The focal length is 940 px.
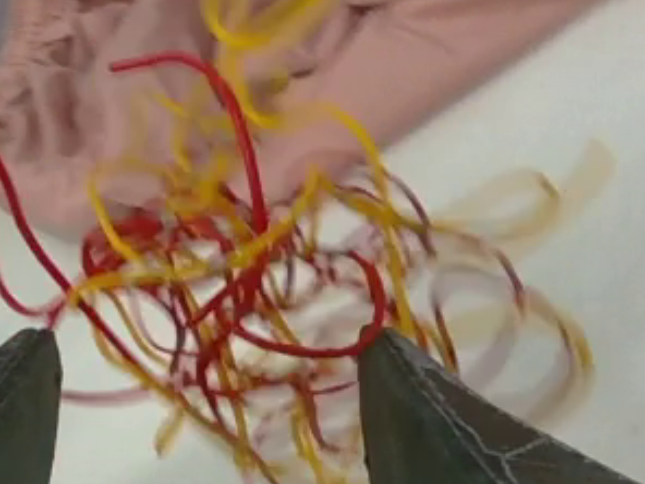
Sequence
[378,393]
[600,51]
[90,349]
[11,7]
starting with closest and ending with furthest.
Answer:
[378,393] < [600,51] < [90,349] < [11,7]

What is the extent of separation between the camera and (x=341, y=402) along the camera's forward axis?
38.5 centimetres

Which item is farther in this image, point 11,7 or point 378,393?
point 11,7

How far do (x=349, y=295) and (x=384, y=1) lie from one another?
15.2cm

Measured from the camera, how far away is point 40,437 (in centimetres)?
13.0

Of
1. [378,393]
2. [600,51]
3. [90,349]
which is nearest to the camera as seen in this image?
[378,393]

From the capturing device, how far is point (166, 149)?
45.2 centimetres

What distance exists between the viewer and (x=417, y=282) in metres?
0.40

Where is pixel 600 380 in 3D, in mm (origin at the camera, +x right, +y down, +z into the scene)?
(96, 49, 344)

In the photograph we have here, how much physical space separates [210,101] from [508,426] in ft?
1.27

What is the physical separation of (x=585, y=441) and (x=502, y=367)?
4.2 centimetres

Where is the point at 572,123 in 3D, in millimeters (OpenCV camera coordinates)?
(104, -50, 413)

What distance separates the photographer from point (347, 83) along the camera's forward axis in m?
0.45

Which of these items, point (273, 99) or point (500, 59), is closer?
point (500, 59)

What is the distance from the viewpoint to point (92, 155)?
475 mm

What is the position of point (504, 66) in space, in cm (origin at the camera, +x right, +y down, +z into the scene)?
(8.2, -8.1, 44.8)

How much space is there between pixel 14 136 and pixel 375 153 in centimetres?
21.7

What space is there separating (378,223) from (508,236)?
59 millimetres

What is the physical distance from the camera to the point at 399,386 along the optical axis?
12.1 centimetres

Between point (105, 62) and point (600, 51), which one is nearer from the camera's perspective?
point (600, 51)

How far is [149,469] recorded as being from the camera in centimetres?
41.0

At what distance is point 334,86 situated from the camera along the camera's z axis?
17.93 inches

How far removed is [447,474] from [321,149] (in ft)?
1.20
